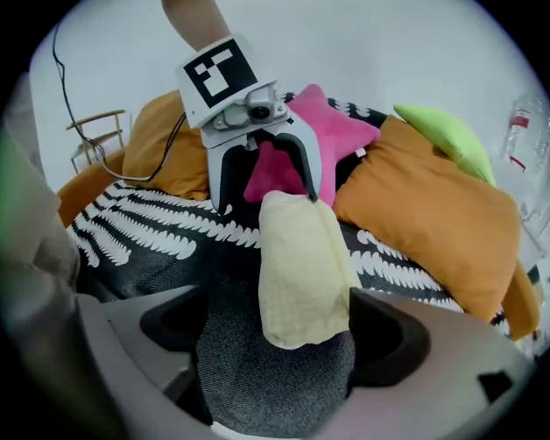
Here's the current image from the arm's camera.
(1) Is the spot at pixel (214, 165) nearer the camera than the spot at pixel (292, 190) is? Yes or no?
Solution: Yes
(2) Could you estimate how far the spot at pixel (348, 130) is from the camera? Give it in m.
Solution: 0.253 metres
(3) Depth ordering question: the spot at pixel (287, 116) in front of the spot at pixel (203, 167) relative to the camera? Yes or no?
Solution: Yes
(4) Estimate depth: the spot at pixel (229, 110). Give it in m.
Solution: 0.113 metres
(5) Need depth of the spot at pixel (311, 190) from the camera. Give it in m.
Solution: 0.166 metres
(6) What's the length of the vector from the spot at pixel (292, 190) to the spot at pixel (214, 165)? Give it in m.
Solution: 0.189 metres
